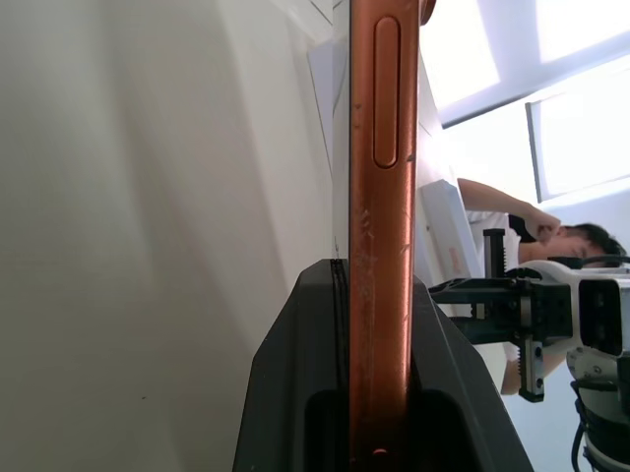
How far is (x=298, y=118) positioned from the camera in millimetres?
208

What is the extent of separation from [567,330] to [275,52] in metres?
0.237

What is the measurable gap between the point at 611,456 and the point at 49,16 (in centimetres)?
45.4

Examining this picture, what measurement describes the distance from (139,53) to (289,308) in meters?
0.099

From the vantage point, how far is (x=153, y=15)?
130mm

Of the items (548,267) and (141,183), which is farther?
(548,267)

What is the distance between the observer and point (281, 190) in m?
0.171

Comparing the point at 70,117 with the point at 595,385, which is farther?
the point at 595,385

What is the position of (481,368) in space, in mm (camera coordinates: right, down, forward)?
(28, 22, 65)

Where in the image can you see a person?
[512,222]

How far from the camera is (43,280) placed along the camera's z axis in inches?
3.14

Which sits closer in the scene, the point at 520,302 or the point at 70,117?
the point at 70,117

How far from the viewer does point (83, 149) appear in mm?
95

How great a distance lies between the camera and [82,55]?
101 millimetres

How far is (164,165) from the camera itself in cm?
11.7

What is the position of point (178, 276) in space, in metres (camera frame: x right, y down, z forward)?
(-0.039, 0.011, 0.109)

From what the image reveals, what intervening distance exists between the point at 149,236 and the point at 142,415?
0.045 metres

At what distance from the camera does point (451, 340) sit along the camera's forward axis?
6.9 cm
